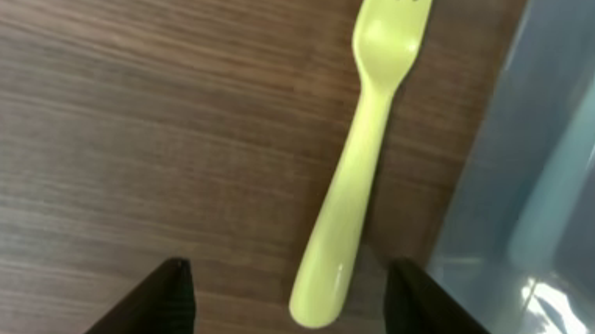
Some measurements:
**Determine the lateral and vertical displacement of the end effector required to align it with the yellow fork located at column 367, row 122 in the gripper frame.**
2.9 cm to the right, then 2.0 cm down

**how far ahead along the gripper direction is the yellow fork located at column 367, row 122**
roughly 10.1 cm

